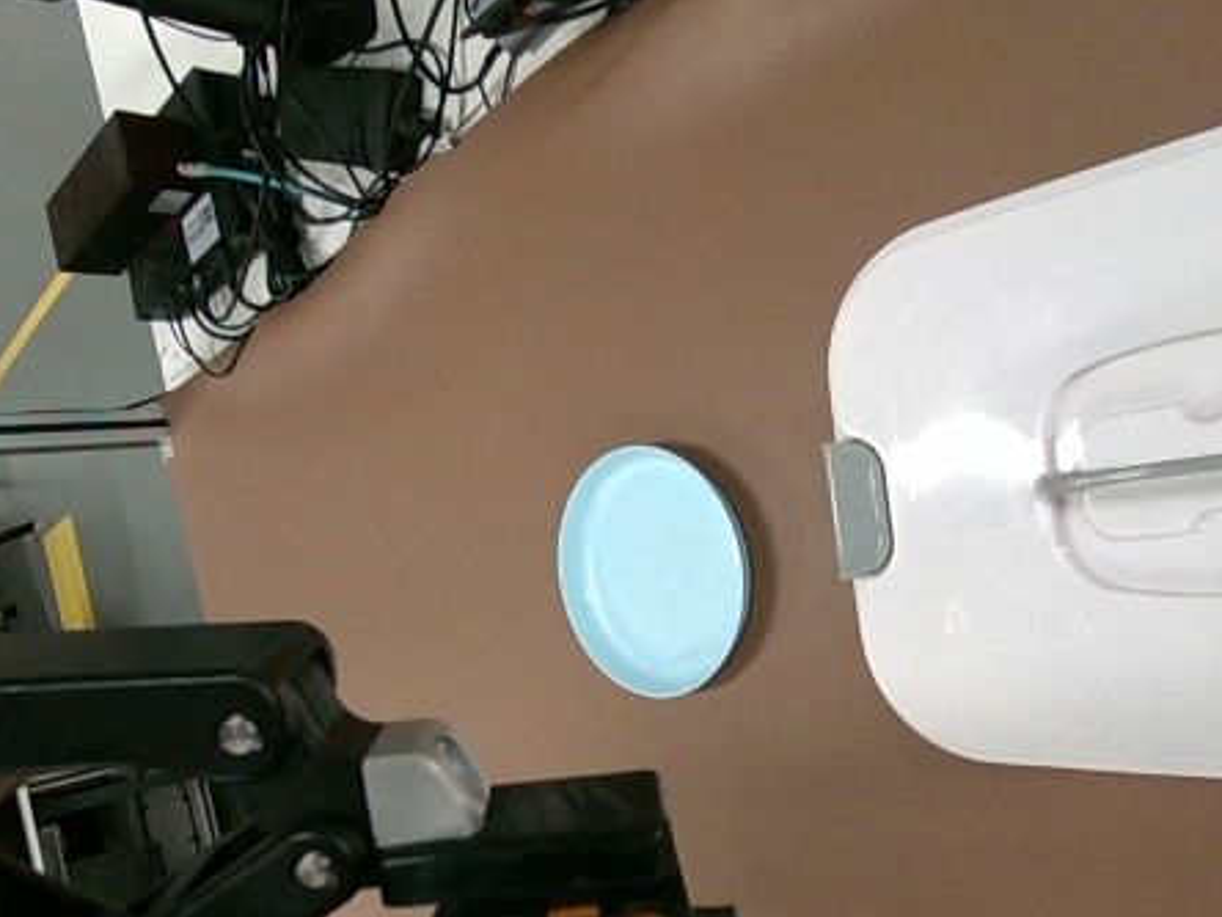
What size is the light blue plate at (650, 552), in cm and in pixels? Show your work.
Actual size ≈ 17.9 cm
Edges: (655, 450), (655, 698)
Size in the image = 698 - 450 = 248 px
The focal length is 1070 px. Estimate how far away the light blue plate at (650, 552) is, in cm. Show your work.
Depth = focal length * actual size / size in the image = 1070 * 17.9 / 248 = 77.2 cm
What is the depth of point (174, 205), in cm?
108.2
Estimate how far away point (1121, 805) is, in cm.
57.9
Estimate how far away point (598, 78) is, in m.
0.760
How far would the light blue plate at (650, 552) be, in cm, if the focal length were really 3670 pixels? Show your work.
Depth = focal length * actual size / size in the image = 3670 * 17.9 / 248 = 264.9 cm
